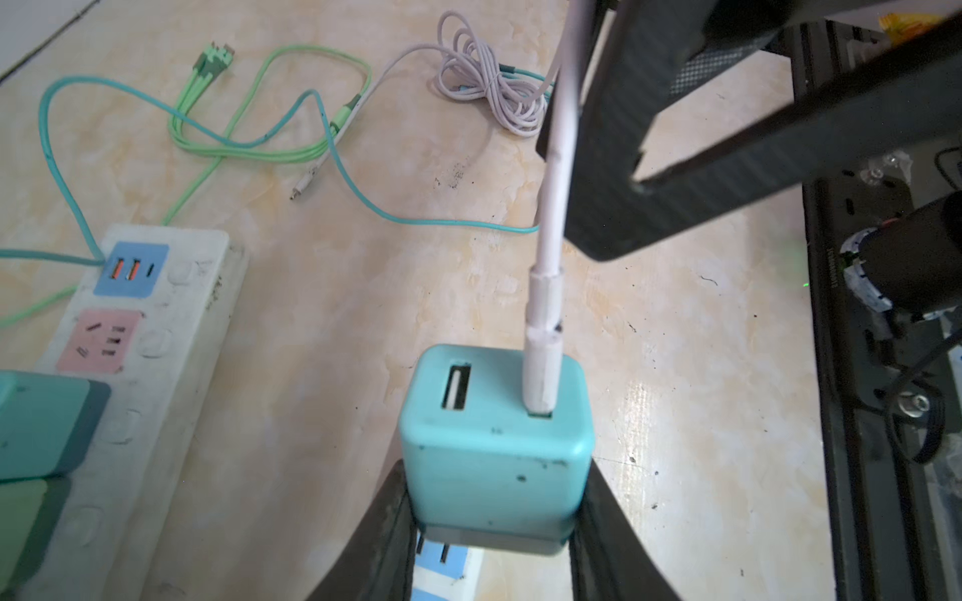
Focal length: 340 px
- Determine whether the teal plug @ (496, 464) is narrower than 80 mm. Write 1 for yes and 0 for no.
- 1
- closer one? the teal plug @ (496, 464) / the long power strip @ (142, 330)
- The teal plug
